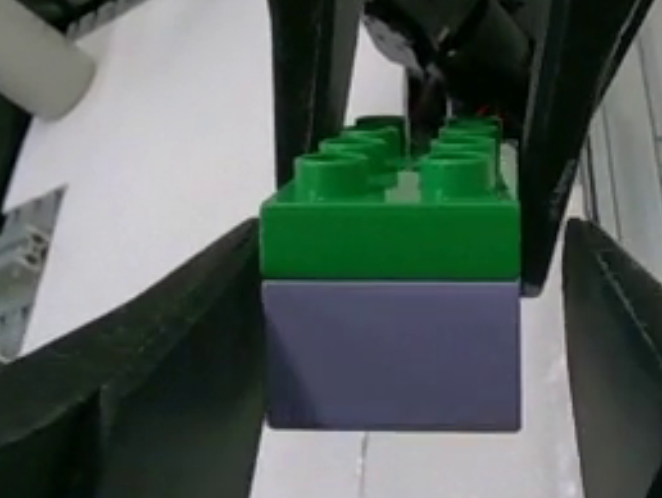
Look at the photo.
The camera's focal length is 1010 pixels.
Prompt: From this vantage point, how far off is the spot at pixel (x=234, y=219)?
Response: 773 millimeters

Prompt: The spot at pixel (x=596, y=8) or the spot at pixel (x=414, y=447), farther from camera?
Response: the spot at pixel (x=414, y=447)

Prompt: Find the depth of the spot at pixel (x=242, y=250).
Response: 132 millimeters

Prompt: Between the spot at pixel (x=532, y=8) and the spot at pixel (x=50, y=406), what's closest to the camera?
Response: the spot at pixel (x=50, y=406)

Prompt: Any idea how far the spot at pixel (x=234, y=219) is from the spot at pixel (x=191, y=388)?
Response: 672 millimeters

